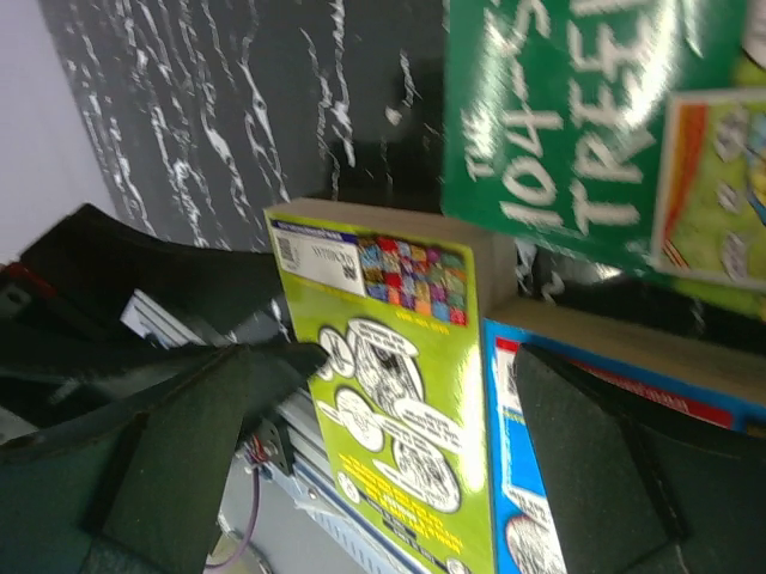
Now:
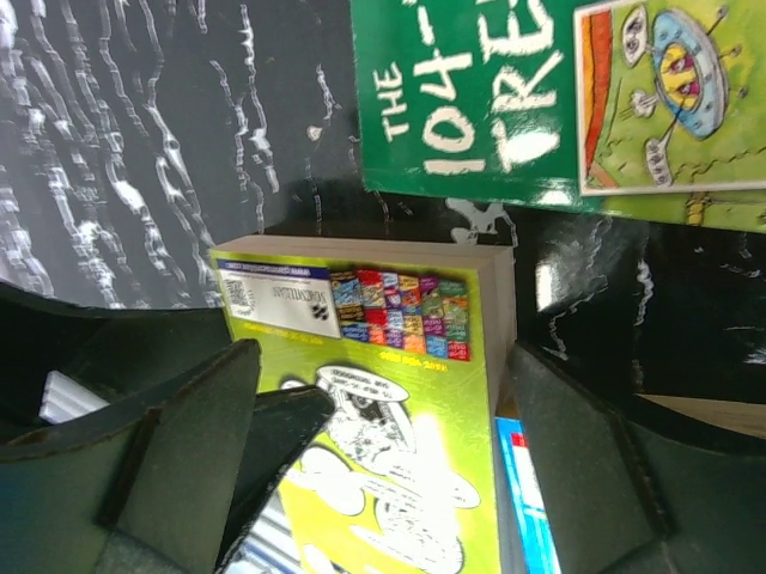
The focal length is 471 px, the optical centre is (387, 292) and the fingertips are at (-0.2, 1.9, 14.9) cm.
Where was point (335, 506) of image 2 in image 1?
[362, 442]
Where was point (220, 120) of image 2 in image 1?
[306, 88]
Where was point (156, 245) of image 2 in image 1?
[239, 194]
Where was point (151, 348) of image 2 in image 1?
[215, 282]
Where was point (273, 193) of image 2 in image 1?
[349, 166]
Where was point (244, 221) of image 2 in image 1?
[320, 187]
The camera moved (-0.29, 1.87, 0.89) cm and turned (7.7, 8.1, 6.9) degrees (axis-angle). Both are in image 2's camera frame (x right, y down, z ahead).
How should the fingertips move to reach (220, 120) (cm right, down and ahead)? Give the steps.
In image 1: (306, 88)
Lens distortion: small
With the camera's turn undone = (306, 88) rotated by (-7.7, -8.1, -6.9) degrees = (220, 168)
Disparity in y = 168 - 120 = 48 px
Pixels from centre = 168 - 292 = -124 px
Depth = (focal length · move down - pixels from centre · move ahead) / disparity = (471 · 1.87 - (-124) · 0.89) / 48 = (880.77 - (-110.36)) / 48 = 991.13 / 48 = 20.6 cm
Right of the camera = (x - centre x) · depth / focal length = (220 - 387) · 20.6 / 471 = -7.3 cm
Down from the camera = (y - centre y) · depth / focal length = (120 - 292) · 20.6 / 471 = -7.5 cm
Offset = (right, down, depth) - fingertips = (-7.3, -7.5, 20.6) - (-0.2, 1.9, 14.9) = (-7.1, -9.4, 5.7) cm
Between the fingers? no
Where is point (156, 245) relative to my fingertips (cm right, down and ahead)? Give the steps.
In image 1: (239, 194)
Lens distortion: small
With the camera's turn undone = (239, 194) rotated by (-7.7, -8.1, -6.9) degrees = (158, 278)
Disparity in y = 278 - 245 = 33 px
Pixels from centre = 278 - 292 = -14 px
Depth = (focal length · move down - pixels from centre · move ahead) / disparity = (471 · 1.87 - (-14) · 0.89) / 33 = (880.77 - (-12.46)) / 33 = 893.23 / 33 = 27.1 cm
Right of the camera ≈ -13.5 cm
Down from the camera ≈ -2.7 cm
Offset = (right, down, depth) - fingertips = (-13.5, -2.7, 27.1) - (-0.2, 1.9, 14.9) = (-13.3, -4.6, 12.2) cm
Between the fingers? no
